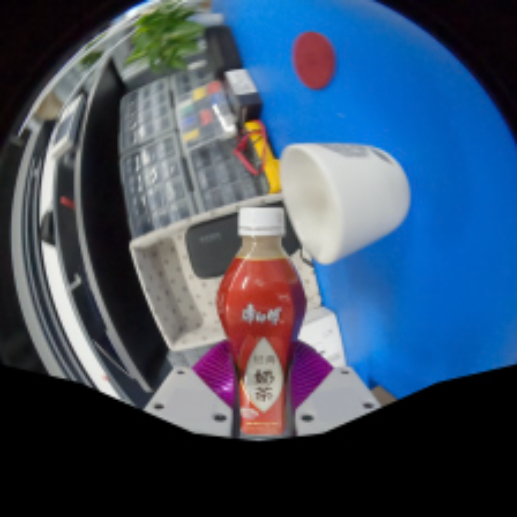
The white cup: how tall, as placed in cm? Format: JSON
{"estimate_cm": 8.6}
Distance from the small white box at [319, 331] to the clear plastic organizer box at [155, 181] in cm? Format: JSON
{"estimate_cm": 51.4}
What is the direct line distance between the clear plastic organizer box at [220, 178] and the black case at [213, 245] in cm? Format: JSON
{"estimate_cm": 19.3}
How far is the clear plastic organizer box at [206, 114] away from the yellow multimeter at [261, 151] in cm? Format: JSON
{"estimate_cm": 19.2}
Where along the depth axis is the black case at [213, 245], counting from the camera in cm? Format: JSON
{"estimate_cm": 37.3}
